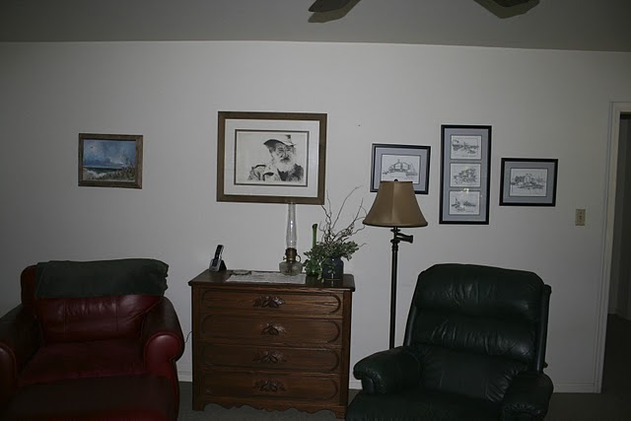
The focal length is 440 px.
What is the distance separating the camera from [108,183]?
3.24 meters

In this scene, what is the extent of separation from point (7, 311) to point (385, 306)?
2.86 m

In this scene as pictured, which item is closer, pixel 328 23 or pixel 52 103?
pixel 328 23

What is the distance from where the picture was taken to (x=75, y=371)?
2.31m

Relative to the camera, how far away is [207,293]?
9.20 ft

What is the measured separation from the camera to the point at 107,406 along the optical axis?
2002 millimetres

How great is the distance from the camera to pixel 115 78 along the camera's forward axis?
3205 mm

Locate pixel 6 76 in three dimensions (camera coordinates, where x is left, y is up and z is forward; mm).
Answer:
(2281, 990, 3240)

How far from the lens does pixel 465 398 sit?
224 centimetres

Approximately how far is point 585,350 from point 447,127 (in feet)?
6.37

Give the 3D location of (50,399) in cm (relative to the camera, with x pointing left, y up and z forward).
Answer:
(123, -88, 204)

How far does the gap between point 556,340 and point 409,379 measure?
5.19 ft

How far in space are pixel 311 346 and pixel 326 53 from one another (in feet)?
6.63

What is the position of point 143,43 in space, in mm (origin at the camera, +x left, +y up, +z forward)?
(1247, 1208, 3182)

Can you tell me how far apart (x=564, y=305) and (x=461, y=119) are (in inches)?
61.5

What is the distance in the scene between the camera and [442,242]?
10.5ft

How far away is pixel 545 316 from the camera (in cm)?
238

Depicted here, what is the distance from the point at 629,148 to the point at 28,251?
20.2 feet

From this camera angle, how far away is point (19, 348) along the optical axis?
7.55 feet
